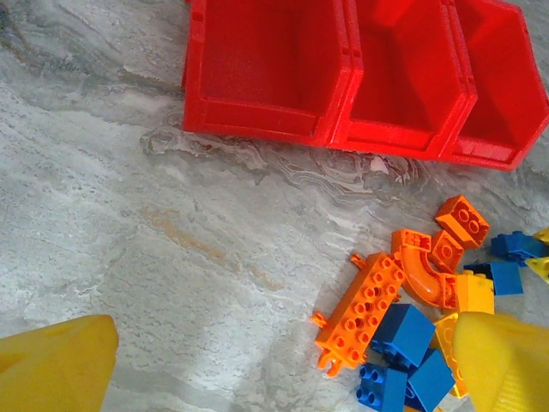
* **the point at 92,96 camera distance:** 25.9 centimeters.
* **the point at 211,175 camera distance:** 27.8 centimeters.
* **far object the point at 220,290 vs the point at 43,366:** The point at 220,290.
* **less depth (the point at 15,359 vs the point at 304,154):** The point at 15,359.
* **measured depth of the point at 78,100:** 25.5 centimeters.
